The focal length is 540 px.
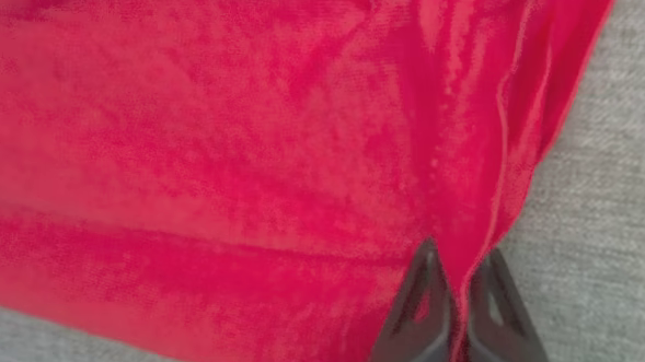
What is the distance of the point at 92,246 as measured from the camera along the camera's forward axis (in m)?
0.13

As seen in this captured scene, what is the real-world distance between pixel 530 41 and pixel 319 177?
0.05 metres

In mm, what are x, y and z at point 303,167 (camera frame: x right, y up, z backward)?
(-3, 2, -105)

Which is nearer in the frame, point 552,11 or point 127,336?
point 552,11

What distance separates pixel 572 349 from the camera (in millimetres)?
89

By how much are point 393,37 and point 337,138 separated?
21 mm

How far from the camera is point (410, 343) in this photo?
76mm

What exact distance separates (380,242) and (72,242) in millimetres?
70

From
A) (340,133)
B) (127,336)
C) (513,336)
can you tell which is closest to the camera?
(513,336)

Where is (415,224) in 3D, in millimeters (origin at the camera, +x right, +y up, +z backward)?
(17, -8, -97)

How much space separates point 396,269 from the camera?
0.10 metres

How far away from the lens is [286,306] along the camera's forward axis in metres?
0.11

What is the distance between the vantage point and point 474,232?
0.09 m

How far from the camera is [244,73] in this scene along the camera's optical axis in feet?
0.36

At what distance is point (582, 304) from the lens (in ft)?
0.29

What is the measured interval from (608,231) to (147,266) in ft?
0.30

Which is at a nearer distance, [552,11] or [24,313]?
[552,11]

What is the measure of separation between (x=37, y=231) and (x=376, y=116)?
0.273 feet

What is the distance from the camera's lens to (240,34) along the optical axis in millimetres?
109

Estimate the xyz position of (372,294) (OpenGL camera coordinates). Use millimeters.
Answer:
(9, -21, -100)

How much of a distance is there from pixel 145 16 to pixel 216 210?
0.135 feet

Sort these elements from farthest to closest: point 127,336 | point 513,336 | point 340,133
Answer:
point 127,336 > point 340,133 > point 513,336

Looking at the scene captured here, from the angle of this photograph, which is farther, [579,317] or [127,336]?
[127,336]
